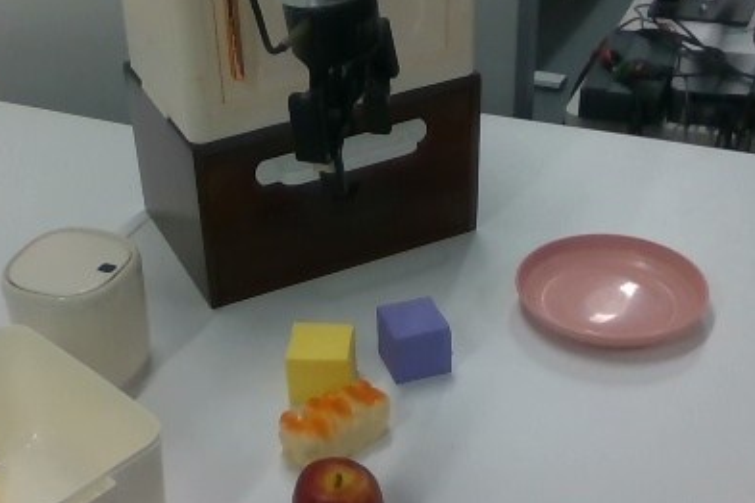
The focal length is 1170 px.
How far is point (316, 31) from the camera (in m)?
0.909
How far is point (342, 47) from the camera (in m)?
0.914
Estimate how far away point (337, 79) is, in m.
0.937
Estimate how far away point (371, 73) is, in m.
0.970
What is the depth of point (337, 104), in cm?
95.2
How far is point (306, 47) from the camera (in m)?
0.924
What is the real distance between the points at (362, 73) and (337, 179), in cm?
9.0
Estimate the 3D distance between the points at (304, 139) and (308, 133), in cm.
1.5
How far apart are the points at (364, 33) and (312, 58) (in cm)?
4.5
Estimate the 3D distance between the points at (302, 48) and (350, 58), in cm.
3.9
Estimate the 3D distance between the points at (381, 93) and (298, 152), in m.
0.121
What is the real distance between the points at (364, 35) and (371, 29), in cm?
0.9
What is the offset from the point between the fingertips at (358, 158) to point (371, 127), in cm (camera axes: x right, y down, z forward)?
1.5, -2.9, 3.0
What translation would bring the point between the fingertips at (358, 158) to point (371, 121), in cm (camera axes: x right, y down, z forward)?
1.4, -3.4, 2.6
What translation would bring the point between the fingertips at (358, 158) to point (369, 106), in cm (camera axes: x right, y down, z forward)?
1.2, -4.7, 1.6
